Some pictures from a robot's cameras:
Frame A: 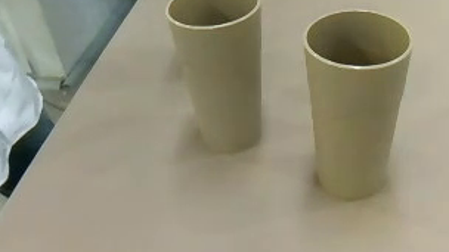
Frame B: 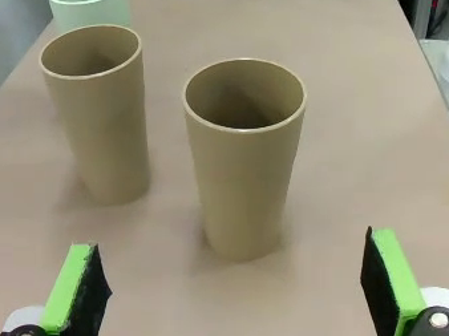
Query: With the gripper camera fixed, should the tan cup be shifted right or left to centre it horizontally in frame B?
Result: right
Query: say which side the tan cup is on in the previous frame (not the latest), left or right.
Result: right
